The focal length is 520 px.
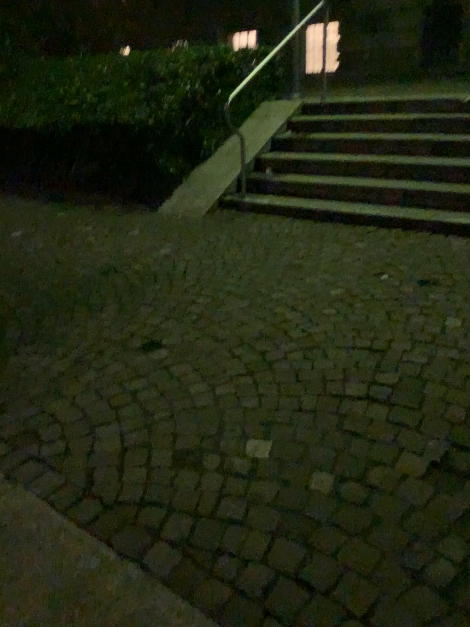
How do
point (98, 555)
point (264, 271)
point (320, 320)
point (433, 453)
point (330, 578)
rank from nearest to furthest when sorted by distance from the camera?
point (330, 578) < point (98, 555) < point (433, 453) < point (320, 320) < point (264, 271)

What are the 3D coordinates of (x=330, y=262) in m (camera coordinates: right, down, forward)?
(0.66, -0.30, 3.54)

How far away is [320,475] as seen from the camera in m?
1.71

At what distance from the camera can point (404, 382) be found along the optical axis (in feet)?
7.13

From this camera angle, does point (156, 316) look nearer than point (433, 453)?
No

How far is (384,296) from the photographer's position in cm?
299

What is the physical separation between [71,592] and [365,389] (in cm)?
133

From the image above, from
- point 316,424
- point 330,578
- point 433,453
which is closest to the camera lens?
point 330,578

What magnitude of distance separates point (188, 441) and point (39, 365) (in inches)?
39.7

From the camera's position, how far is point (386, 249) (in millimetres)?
3637

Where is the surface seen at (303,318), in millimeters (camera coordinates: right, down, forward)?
(376, 64, 2797)

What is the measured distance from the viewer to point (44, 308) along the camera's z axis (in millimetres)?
3141

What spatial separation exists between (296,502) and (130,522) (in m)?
0.51

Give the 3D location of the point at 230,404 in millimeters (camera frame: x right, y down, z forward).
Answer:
(-16, 395, 2102)

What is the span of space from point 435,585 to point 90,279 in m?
2.87

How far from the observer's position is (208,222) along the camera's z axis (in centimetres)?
472

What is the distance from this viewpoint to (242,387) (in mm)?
2221

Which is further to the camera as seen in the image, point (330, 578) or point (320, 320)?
point (320, 320)

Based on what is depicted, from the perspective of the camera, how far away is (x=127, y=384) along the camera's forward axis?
7.53 feet

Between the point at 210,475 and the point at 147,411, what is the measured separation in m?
0.48

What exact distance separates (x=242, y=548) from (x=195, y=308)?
1.68 m

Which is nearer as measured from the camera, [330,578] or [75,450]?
[330,578]

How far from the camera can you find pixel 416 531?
1.48 m
